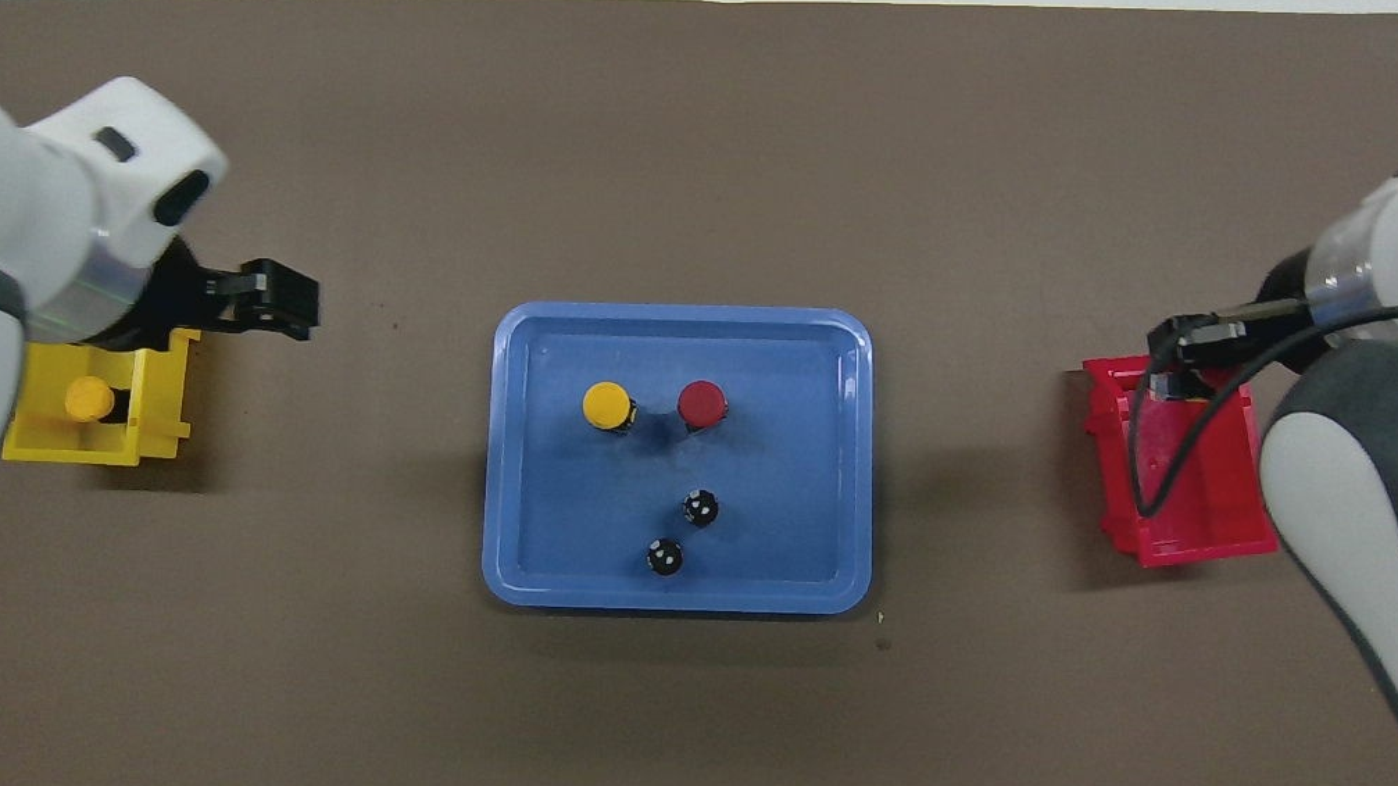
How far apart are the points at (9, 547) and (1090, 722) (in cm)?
96.4
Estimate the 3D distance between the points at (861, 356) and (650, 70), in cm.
33.5
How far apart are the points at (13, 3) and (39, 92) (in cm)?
10.6
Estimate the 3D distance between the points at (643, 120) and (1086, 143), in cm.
41.4
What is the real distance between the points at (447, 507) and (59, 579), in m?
0.347
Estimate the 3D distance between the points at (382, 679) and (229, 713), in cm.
13.0
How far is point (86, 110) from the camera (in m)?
0.442
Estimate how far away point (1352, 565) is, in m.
0.341
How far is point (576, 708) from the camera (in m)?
0.827
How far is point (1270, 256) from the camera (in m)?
0.876
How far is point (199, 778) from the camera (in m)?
0.814
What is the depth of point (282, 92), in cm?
88.7
